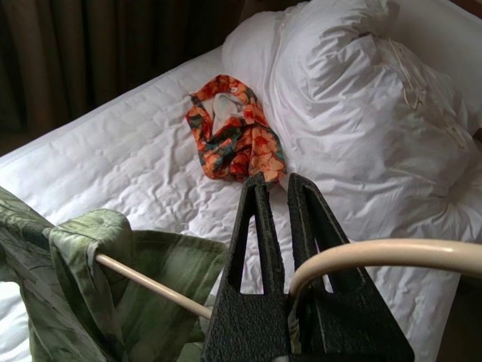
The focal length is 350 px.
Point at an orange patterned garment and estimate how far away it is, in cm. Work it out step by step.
Location: (240, 152)
Edge pixels: (197, 145), (266, 122)
Size in pixels = sqrt((266 - 197)^2 + (145 - 122)^2) = 73 px
Actual size: about 22.1 cm
Distance from the camera = focal length * actual size / size in pixels = 350 * 22.1 / 73 = 106.0 cm
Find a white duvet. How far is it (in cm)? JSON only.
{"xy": [113, 162], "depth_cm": 96.7}
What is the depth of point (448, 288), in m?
1.052
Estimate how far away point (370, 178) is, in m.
0.951
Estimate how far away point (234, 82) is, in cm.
114.8
